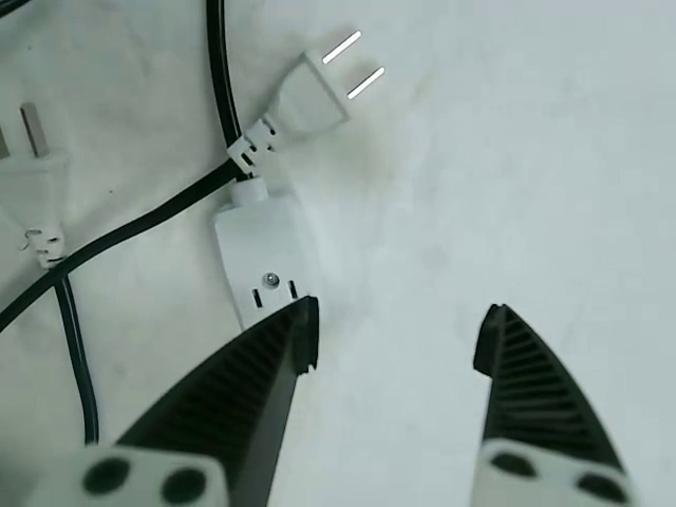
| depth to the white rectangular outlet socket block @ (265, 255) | 15 cm |
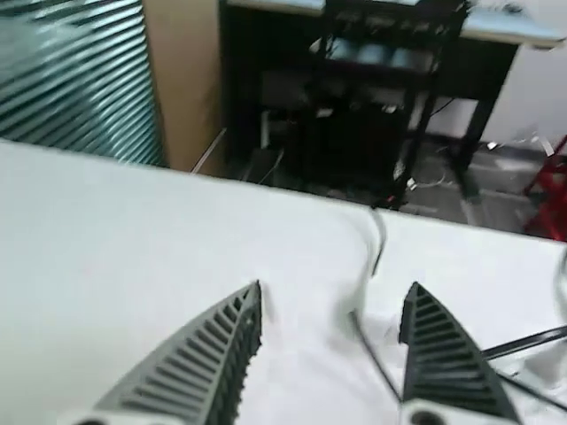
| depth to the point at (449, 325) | 11 cm |
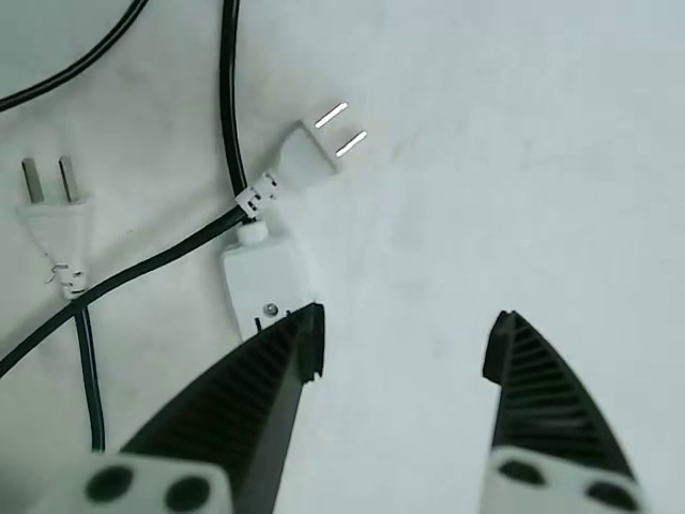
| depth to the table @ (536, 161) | 20 cm |
